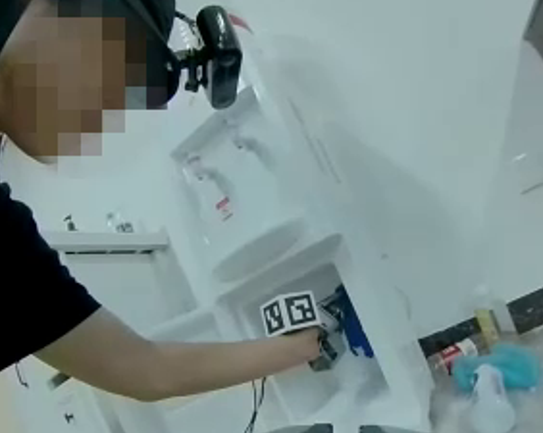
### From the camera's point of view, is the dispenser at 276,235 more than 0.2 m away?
Yep

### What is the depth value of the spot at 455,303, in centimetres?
Approximately 61.1 cm

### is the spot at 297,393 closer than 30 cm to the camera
Nope

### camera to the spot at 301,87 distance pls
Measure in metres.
Approximately 0.942 m

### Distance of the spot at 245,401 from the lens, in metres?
Approximately 0.534 m

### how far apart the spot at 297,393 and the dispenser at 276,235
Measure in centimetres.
Approximately 33.7 cm

